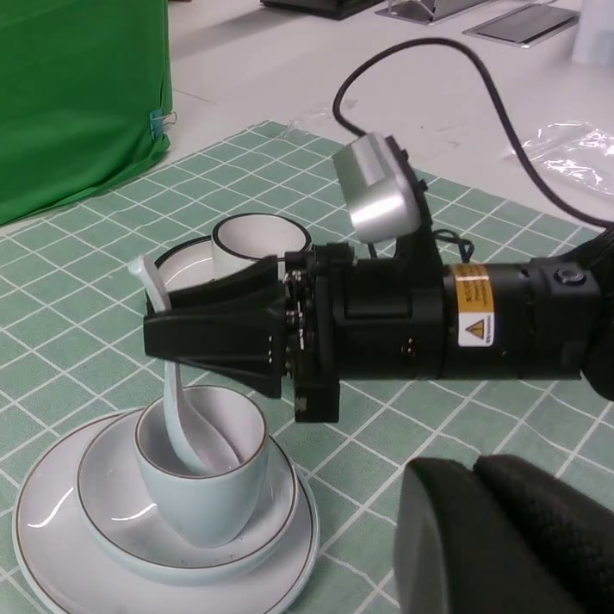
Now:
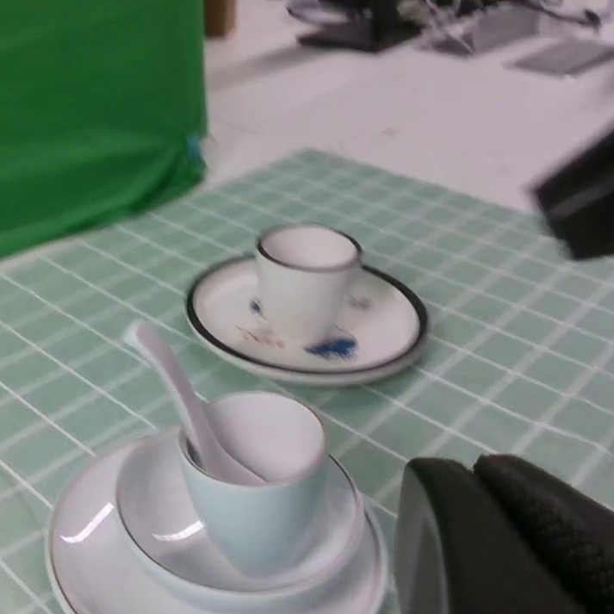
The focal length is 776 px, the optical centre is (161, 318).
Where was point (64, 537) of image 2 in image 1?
[28, 523]
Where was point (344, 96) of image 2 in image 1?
[305, 64]
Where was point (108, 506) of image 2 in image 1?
[70, 492]
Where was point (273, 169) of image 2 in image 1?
[233, 143]
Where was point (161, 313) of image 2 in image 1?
[123, 294]
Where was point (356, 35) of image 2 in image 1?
[320, 1]
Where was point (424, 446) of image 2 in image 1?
[361, 422]
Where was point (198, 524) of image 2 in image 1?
[151, 505]
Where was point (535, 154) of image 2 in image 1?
[485, 127]
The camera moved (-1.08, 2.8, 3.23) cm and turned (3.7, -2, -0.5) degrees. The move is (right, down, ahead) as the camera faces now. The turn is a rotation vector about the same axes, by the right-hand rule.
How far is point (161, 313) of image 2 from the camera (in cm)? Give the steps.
Match in image 1: (123, 294)
Lens distortion: small
Corrected for the turn = (123, 294) rotated by (-3.7, 2, 0.5) degrees = (150, 344)
Disparity in y = 344 - 313 = 31 px
Pixels from centre = 344 - 318 = 26 px
Depth = (focal length * move down - pixels from centre * move ahead) / disparity = (776 * 2.8 - 26 * 3.23) / 31 = (2172.8 - 83.98) / 31 = 2088.82 / 31 = 67.4 cm
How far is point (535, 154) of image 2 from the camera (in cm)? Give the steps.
Match in image 1: (485, 127)
Lens distortion: small
Corrected for the turn = (485, 127) rotated by (-3.7, 2, 0.5) degrees = (514, 180)
Disparity in y = 180 - 154 = 26 px
Pixels from centre = 180 - 318 = -138 px
Depth = (focal length * move down - pixels from centre * move ahead) / disparity = (776 * 2.8 - (-138) * 3.23) / 26 = (2172.8 - (-445.74)) / 26 = 2618.54 / 26 = 100.7 cm
